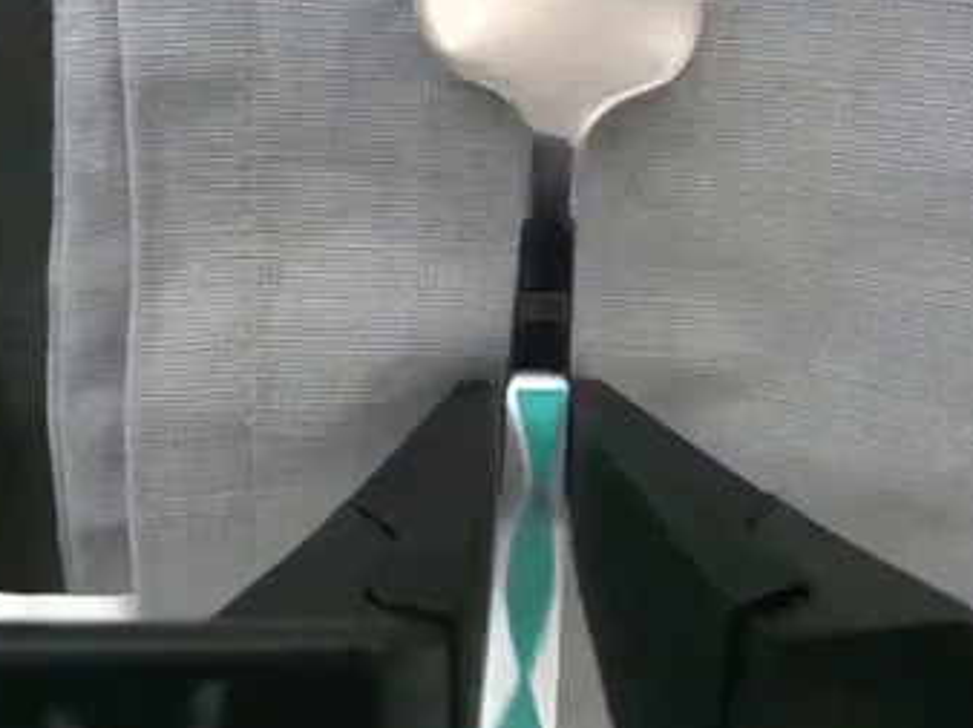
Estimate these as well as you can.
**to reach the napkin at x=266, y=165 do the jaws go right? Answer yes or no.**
No

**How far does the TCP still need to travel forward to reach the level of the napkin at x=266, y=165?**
1.1 centimetres

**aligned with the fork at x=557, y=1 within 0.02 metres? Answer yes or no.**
No

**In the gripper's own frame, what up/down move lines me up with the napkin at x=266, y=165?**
Up 2.9 centimetres

